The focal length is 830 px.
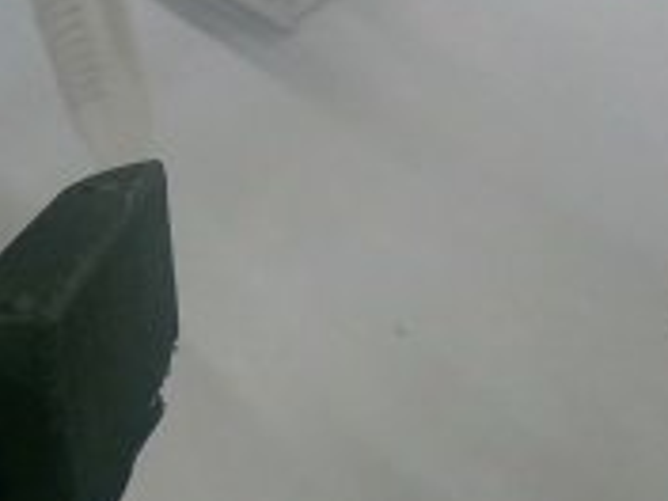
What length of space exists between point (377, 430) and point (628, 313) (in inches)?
2.59

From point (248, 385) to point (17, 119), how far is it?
0.409 ft

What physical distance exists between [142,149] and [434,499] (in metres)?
0.133

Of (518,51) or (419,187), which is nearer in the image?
(419,187)

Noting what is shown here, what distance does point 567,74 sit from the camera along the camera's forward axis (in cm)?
24.5

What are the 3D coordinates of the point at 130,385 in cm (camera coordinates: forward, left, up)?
(8.6, 2.1, -1.4)

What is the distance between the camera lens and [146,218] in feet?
0.302

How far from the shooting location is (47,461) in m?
0.073

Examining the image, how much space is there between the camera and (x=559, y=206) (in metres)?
0.215

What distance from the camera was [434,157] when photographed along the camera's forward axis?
0.230 metres

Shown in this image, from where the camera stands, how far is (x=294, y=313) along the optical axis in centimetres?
20.4

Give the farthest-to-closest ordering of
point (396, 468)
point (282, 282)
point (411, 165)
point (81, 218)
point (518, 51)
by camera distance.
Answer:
point (518, 51), point (411, 165), point (282, 282), point (396, 468), point (81, 218)

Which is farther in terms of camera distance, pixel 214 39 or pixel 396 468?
pixel 214 39

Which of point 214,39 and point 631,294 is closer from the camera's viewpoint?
point 631,294

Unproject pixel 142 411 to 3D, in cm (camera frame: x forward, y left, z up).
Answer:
(8.8, 2.0, -1.7)

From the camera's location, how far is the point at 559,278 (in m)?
0.201

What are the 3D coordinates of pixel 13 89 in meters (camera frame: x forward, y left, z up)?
(0.267, 0.102, 0.052)

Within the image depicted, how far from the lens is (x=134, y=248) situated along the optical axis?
8.8 cm

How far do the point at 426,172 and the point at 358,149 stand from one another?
22 millimetres

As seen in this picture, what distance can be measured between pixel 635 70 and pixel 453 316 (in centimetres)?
10.5

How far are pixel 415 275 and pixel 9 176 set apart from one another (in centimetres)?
12.3

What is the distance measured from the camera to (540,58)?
0.822ft

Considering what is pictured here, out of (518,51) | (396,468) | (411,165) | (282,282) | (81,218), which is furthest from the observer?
(518,51)
